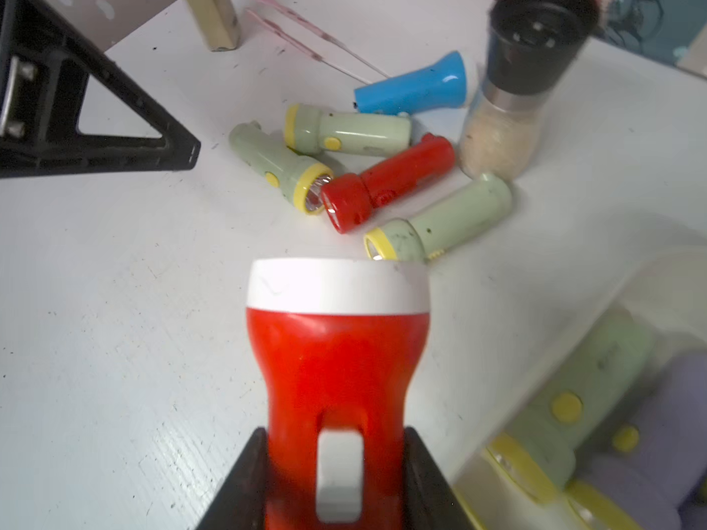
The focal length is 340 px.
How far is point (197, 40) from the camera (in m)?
0.47
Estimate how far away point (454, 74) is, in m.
0.32
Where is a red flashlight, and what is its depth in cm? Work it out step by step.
Pixel: (358, 193)
Edge pixels: (327, 213), (449, 142)
Size in the image = sqrt((449 - 327)^2 + (213 - 142)^2) = 141 px
Real size ≈ 12.4 cm
Depth = focal length * real size / size in the image = 340 * 12.4 / 141 = 29.9 cm
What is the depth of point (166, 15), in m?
0.51
